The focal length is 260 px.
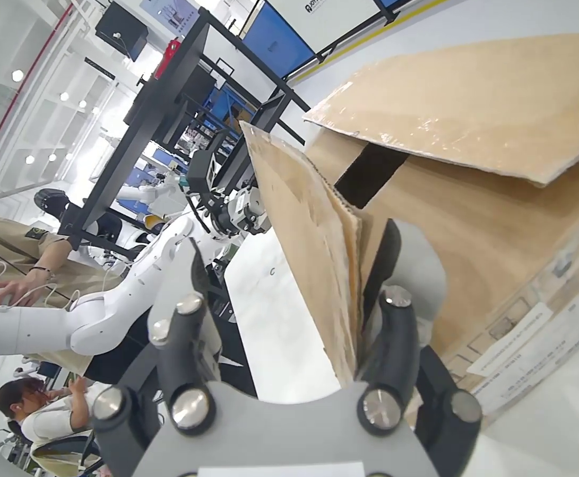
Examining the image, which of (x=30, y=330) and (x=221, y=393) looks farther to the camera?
(x=30, y=330)

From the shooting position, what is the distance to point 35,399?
1092 mm

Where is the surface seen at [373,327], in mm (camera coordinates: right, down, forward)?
(27, 30, 85)

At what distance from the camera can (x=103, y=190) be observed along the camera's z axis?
764 millimetres

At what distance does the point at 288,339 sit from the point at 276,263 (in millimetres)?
174

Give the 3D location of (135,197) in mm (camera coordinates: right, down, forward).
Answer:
(-882, -222, 1476)

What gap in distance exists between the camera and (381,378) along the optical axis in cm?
6.6

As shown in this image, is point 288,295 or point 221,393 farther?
point 288,295

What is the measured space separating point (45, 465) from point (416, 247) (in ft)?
5.222

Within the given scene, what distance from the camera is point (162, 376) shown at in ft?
0.227

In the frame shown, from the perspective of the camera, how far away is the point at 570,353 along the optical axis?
176 millimetres

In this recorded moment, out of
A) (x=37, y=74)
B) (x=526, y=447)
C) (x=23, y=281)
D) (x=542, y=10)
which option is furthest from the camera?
(x=37, y=74)

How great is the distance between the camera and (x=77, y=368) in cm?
76.3

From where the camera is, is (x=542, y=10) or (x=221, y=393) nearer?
(x=221, y=393)

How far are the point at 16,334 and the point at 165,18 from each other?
139.44 inches

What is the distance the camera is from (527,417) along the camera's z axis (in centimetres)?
18.6

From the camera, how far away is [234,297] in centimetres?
64.4

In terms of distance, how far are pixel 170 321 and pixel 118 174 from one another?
0.938m

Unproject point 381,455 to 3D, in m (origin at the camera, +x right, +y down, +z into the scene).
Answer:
(0.018, 0.044, 0.052)

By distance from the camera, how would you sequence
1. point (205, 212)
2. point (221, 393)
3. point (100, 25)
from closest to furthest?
point (221, 393) → point (205, 212) → point (100, 25)

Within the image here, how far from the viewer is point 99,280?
95.9 centimetres

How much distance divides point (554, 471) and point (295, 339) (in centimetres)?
31.9

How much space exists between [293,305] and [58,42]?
19.546 ft
